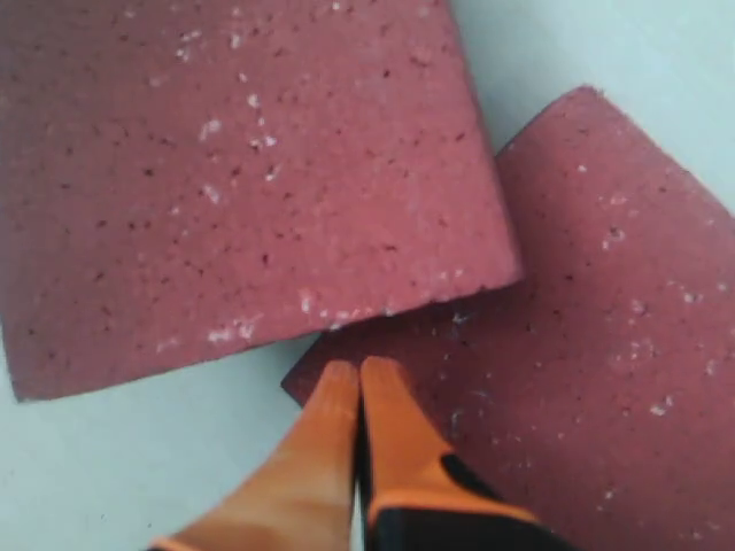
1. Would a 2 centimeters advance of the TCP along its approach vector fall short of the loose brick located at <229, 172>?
no
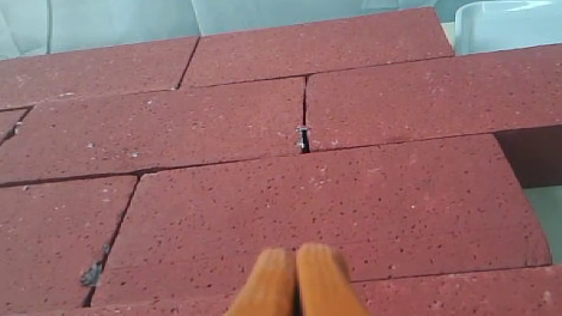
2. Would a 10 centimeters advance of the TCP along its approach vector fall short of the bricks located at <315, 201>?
yes
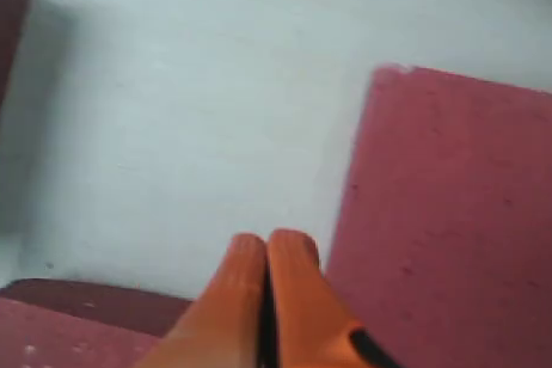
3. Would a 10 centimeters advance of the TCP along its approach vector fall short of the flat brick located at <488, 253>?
no
